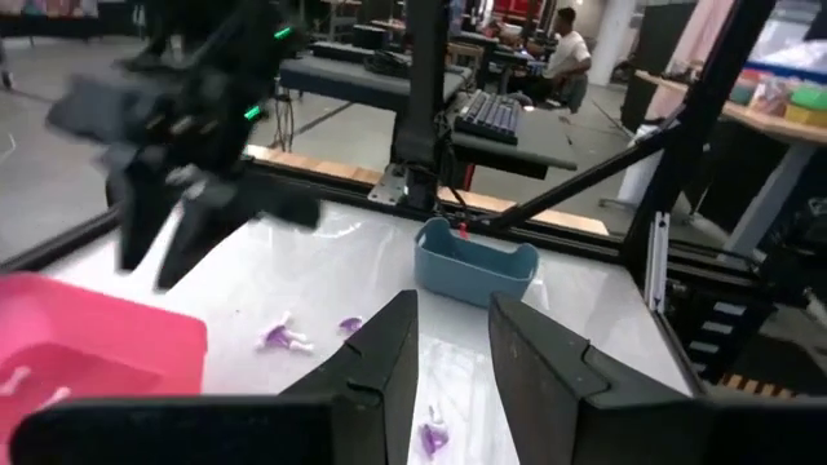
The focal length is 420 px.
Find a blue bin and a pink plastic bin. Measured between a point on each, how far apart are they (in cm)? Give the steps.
Blue bin: pixel (463, 270), depth: about 49.7 cm
Pink plastic bin: pixel (101, 346), depth: about 36.2 cm
Difference in the image plane: about 33.5 cm
Depth difference = 49.7 - 36.2 = 13.5 cm
Distance = sqrt(difference in the image plane^2 + depth difference^2) = sqrt(33.5^2 + 13.5^2) = 36.1 cm
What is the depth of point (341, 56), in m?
1.122
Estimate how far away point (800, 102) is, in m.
1.824
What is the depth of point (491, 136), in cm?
98.5
